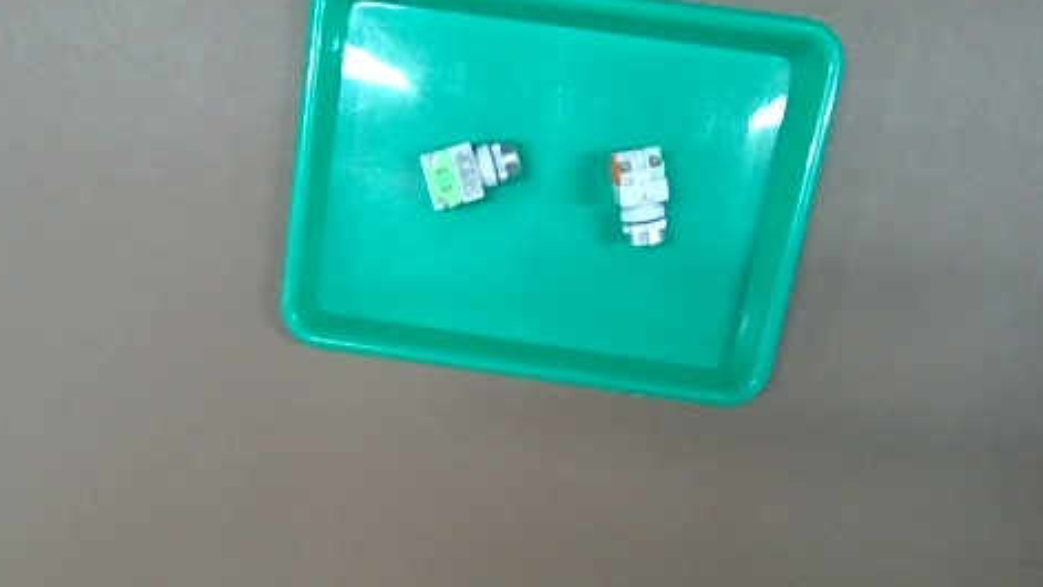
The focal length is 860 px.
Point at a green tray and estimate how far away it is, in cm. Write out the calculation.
Pixel: (519, 280)
Opposite edges: (297, 148), (806, 218)
Size in the image = √((806 − 297)² + (218 − 148)²) = 514 px
True size ≈ 33.7 cm
Depth = focal length × true size ÷ size in the image = 860 × 33.7 ÷ 514 = 56.4 cm
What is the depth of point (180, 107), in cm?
58.6
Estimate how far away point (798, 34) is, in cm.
52.9
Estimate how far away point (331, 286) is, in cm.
61.1
